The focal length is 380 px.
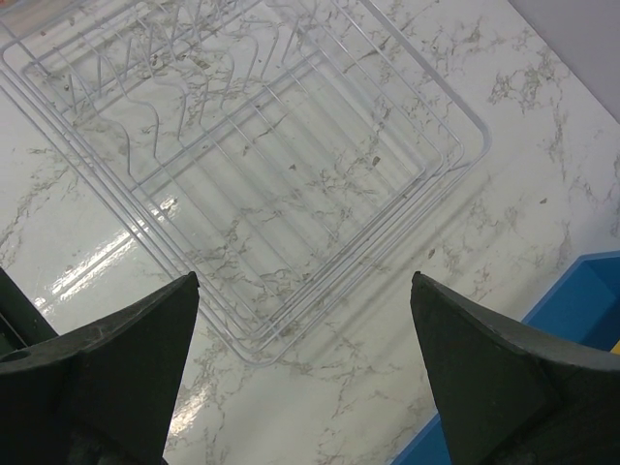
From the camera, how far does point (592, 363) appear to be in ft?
0.216

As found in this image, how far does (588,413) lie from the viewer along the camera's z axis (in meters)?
0.057

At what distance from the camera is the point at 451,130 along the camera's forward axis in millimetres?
480

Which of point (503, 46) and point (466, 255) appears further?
point (503, 46)

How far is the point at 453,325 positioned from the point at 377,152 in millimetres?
375

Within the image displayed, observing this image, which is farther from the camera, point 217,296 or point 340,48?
point 340,48

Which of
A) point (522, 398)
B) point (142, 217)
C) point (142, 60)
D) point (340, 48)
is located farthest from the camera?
point (340, 48)

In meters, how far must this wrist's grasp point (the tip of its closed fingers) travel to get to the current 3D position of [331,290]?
0.279

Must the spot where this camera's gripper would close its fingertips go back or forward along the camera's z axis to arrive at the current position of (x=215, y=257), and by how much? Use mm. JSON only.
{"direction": "forward", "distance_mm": 261}

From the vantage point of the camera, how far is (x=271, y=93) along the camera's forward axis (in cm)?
45.0

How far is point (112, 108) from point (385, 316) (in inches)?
15.11

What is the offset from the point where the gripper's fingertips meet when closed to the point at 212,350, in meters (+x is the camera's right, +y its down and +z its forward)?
(-0.098, 0.101, 0.245)

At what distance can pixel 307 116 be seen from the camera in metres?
0.452

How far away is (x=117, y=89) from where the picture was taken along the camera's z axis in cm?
42.3

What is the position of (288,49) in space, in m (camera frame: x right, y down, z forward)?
(-0.025, -0.225, 0.463)

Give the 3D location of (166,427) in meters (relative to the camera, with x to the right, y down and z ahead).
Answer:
(-0.045, 0.061, 0.118)

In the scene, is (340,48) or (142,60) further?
(340,48)

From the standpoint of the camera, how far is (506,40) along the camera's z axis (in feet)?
1.693

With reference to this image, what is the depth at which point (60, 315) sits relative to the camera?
37.8 cm

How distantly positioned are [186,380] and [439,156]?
388mm

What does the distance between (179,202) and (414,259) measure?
0.274 m

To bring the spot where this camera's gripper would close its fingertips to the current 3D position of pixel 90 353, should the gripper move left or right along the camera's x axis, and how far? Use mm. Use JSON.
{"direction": "left", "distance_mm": 43}

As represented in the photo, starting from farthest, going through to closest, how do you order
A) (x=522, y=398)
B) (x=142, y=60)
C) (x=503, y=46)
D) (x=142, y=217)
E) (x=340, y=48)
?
1. (x=503, y=46)
2. (x=340, y=48)
3. (x=142, y=60)
4. (x=142, y=217)
5. (x=522, y=398)

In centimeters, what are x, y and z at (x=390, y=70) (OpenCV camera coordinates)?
(10.5, -20.8, 48.0)

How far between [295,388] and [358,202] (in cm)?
21.8

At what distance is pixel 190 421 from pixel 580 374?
0.398 metres

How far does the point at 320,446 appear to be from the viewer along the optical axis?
1.296ft
